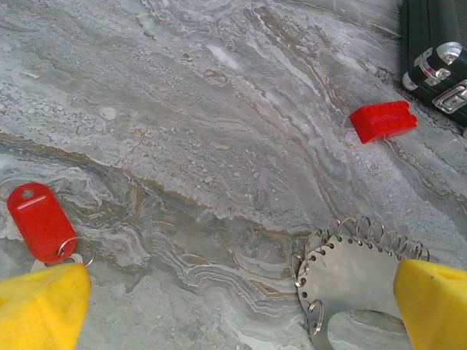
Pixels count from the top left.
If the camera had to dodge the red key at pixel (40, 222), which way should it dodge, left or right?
right
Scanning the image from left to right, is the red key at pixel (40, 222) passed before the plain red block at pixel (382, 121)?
yes
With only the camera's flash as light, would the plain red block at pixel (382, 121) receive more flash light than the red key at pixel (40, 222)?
no
